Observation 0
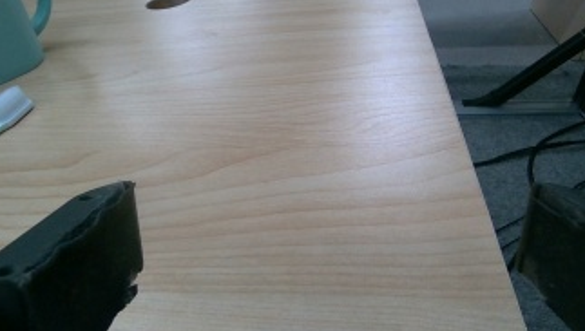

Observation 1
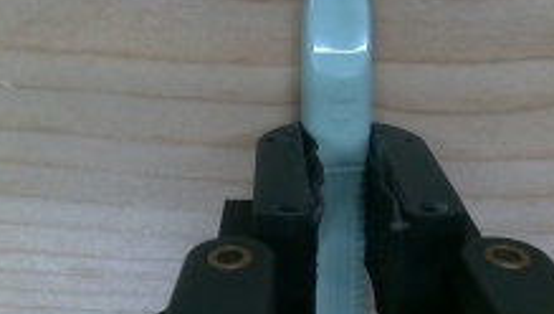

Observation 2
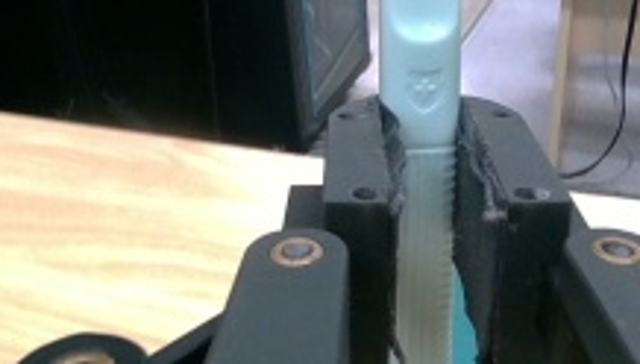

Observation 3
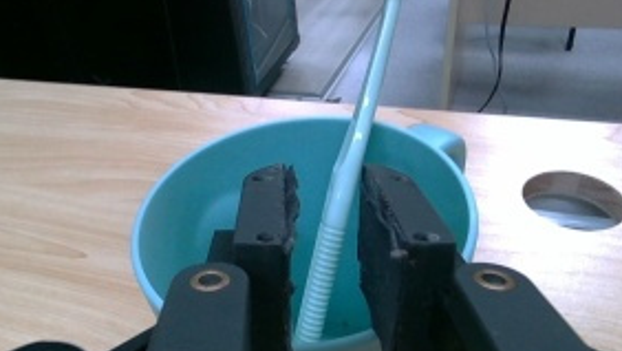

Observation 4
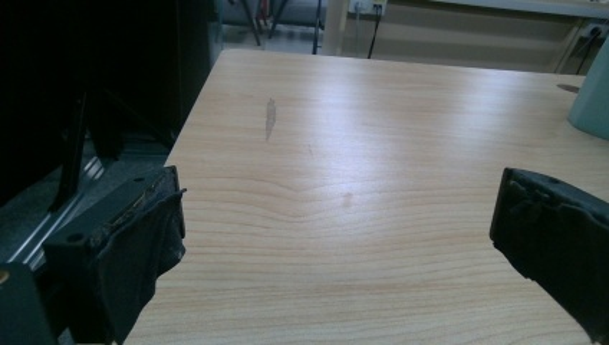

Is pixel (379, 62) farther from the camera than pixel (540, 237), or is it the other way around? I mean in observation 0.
pixel (379, 62)
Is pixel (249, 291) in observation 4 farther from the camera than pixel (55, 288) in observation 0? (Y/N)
Y.
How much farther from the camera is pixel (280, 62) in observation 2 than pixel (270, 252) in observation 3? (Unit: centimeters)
138.7
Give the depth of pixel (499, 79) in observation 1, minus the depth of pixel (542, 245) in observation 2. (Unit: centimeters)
2.6
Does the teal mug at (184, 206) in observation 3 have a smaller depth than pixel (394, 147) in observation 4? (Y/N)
Y.
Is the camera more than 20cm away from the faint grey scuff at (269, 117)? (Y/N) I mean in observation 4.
Y.
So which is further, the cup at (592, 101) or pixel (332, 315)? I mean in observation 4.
cup at (592, 101)
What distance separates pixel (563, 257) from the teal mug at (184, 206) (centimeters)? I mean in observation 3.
18.3
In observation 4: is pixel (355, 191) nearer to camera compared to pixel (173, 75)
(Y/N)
Y.
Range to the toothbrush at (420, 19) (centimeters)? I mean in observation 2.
8.9
